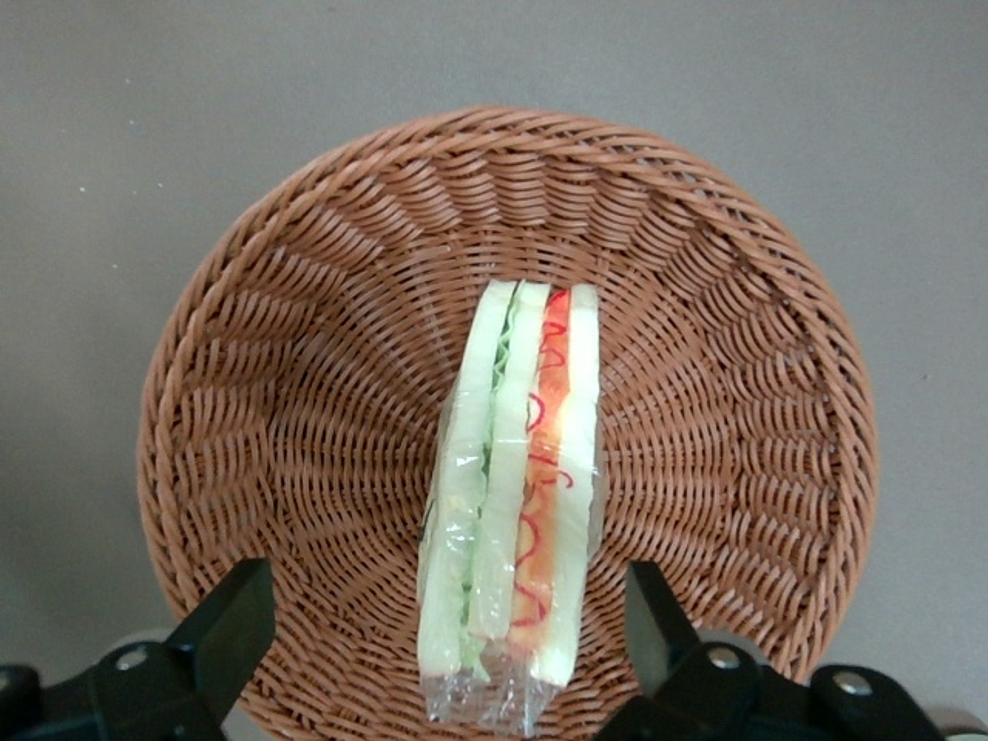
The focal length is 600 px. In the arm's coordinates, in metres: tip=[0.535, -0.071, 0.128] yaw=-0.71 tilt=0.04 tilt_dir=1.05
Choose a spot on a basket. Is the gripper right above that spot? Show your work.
Basket: at (306, 358)
Spot straight below the gripper: (459, 537)
Offset right in the picture ≈ -0.075 m
Offset up in the picture ≈ 0.048 m
Picture right, in the arm's axes = (cos(yaw), sin(yaw)) = (cos(-0.71), sin(-0.71)) = (0.758, -0.652)
Picture up, in the arm's axes = (-sin(yaw), cos(yaw)) = (0.652, 0.758)
Move = offset right × picture right + offset up × picture up = -0.075 × (0.758, -0.652) + 0.048 × (0.652, 0.758) = (-0.026, 0.085) m
Goal = tip + move = (0.535, -0.071) + (-0.026, 0.085) = (0.509, 0.014) m
Distance to move = √((-0.026)² + 0.085²) = 0.089 m
Lined up (within 0.02 m)? 0.089 ≥ 0.02, so no
